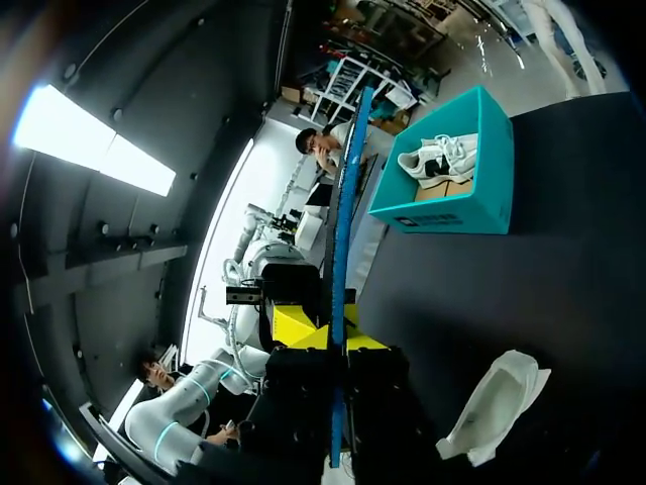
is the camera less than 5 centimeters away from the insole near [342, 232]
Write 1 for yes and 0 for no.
0
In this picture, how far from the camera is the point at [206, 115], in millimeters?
That's 2879 millimeters.
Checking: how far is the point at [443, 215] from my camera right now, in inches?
The point at [443, 215] sits about 15.0 inches away.
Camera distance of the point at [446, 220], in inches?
It's about 15.6 inches away.
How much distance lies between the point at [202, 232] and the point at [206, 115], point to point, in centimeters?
~249.3 centimeters
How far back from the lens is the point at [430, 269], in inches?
19.1 inches, roughly.
